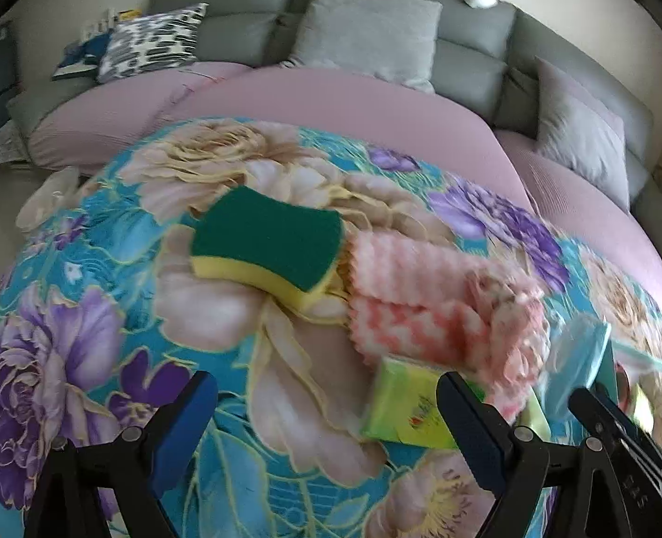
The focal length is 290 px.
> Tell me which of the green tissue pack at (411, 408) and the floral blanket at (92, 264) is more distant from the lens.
the floral blanket
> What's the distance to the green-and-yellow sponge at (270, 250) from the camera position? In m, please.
0.18 m
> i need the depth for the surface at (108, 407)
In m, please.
0.12 m
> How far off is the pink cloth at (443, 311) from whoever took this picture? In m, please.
0.16 m
